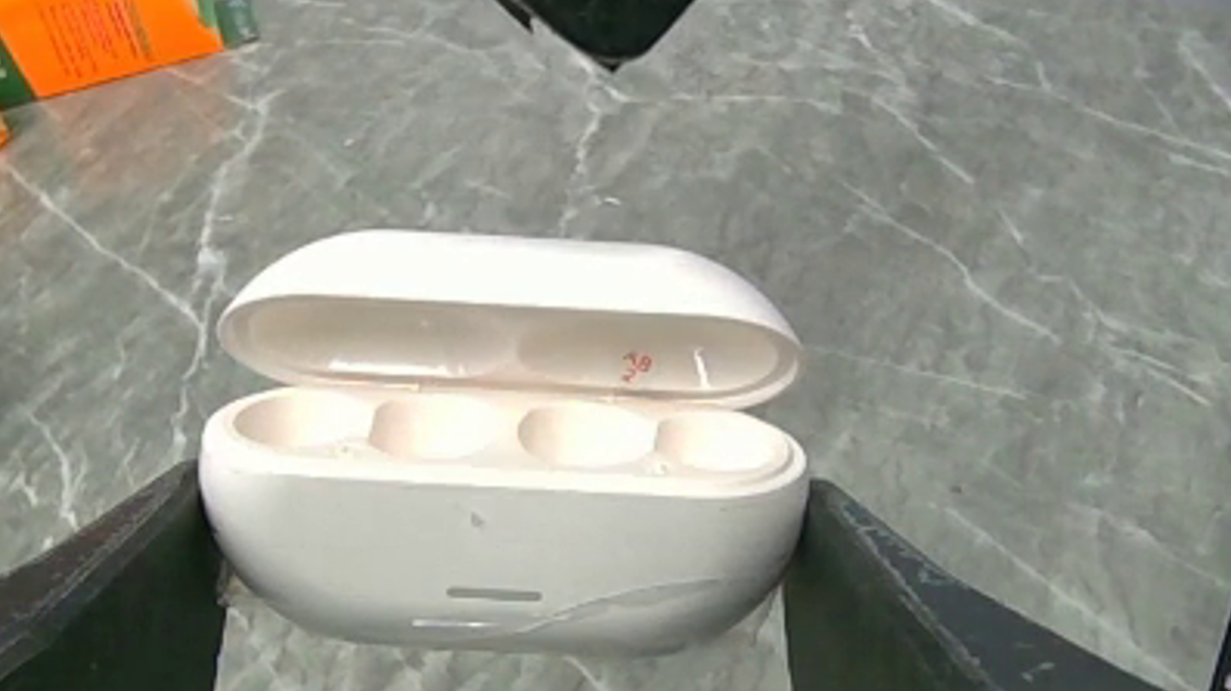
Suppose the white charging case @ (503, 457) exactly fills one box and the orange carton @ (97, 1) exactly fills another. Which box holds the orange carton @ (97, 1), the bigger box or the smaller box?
The bigger box
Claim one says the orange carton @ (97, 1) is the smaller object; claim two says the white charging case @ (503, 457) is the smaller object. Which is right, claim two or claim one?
Claim two
